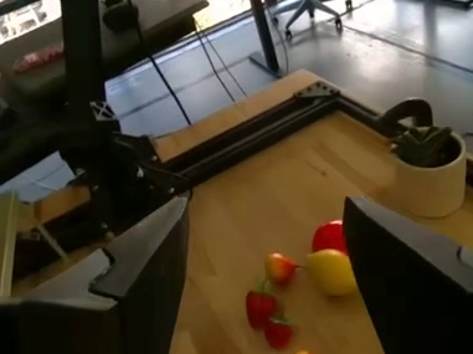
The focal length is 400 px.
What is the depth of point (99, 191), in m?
0.619
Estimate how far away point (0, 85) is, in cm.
103.1
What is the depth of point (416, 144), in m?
0.436
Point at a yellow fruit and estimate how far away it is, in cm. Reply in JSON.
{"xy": [330, 272], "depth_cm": 39.9}
